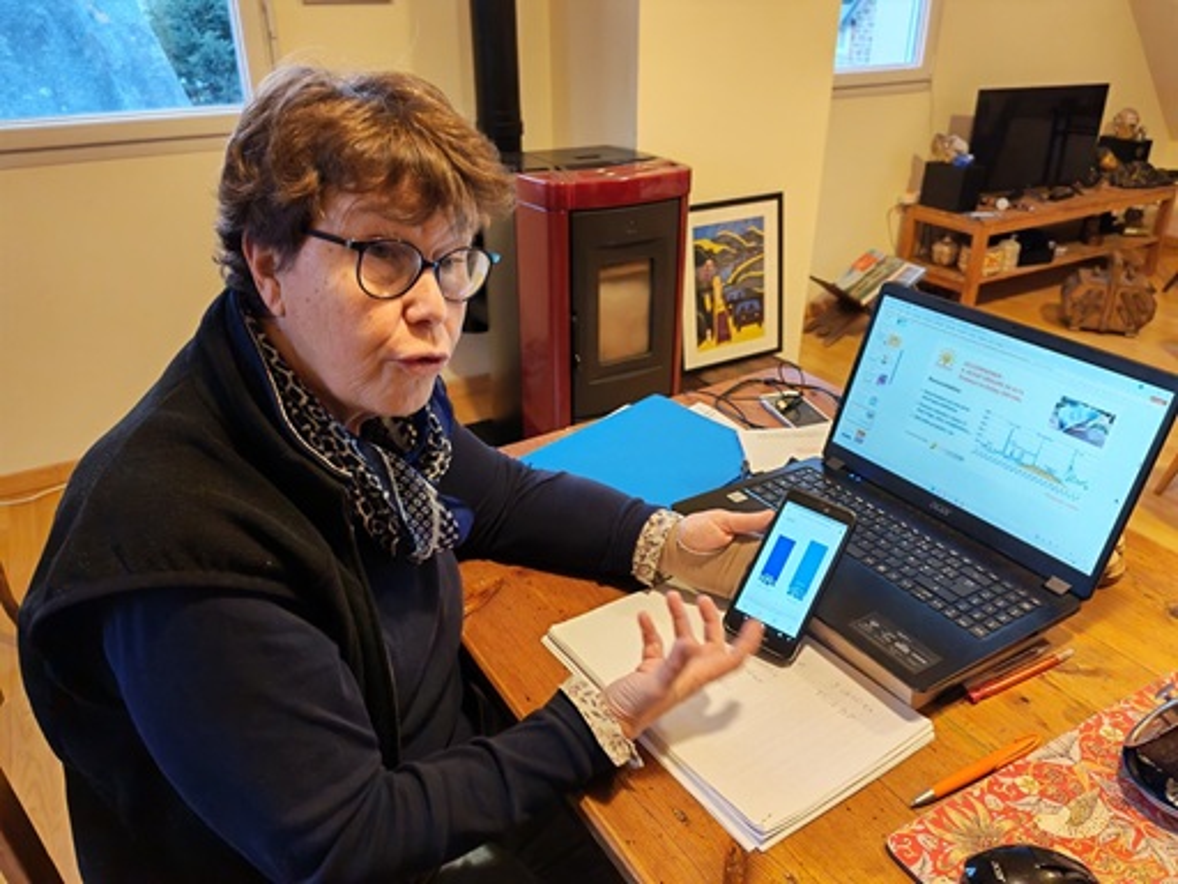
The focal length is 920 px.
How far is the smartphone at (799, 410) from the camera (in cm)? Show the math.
Edges: (759, 398), (830, 420)
Real size across the view ≈ 11.1 cm
Size in the image = sqrt((830 - 759)^2 + (420 - 398)^2) = 74 px
Depth = focal length * real size / size in the image = 920 * 11.1 / 74 = 138.0 cm
